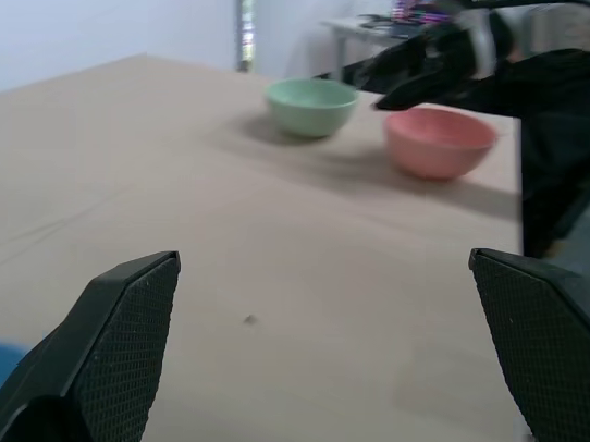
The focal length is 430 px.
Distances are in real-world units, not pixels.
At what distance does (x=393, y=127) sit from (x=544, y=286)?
1.367ft

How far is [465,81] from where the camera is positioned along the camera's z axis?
0.41 m

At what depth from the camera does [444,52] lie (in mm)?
407

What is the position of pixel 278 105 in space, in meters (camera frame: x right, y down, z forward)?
(-0.021, -0.145, 0.538)

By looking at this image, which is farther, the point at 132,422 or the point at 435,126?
the point at 435,126

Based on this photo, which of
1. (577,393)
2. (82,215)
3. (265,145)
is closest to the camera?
(577,393)

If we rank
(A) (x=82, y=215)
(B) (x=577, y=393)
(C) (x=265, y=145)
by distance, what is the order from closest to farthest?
1. (B) (x=577, y=393)
2. (A) (x=82, y=215)
3. (C) (x=265, y=145)

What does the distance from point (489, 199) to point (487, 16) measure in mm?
176

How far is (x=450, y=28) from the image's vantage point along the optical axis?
0.41 m

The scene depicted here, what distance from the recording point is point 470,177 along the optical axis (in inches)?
19.17

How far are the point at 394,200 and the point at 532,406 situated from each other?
1.208ft

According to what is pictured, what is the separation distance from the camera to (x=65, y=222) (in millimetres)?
379

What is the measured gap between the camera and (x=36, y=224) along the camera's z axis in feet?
1.23

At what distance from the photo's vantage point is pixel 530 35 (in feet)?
1.33

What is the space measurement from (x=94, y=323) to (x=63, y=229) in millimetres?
352

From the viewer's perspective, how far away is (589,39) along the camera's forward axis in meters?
0.39

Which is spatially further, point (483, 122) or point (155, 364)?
point (483, 122)

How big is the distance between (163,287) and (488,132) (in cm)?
47.6

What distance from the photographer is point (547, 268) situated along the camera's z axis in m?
0.08

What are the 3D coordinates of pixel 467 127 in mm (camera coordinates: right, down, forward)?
(205, -111, 513)

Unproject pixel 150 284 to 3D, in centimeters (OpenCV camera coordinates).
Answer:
(-2.8, 1.2, 8.3)

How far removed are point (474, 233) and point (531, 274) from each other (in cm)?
33.9

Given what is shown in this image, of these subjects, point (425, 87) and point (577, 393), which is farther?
point (425, 87)
